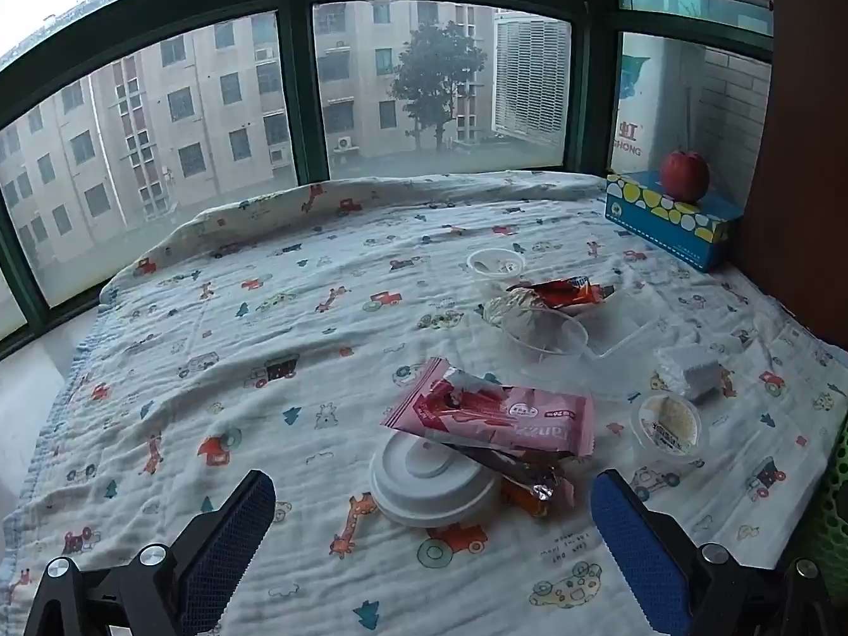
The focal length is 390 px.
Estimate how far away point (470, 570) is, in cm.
21.6
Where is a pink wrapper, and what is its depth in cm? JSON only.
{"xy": [494, 418], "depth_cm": 24.7}
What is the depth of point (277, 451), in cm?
28.9
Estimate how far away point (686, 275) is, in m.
0.467
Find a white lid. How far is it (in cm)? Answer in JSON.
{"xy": [430, 491], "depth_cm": 22.9}
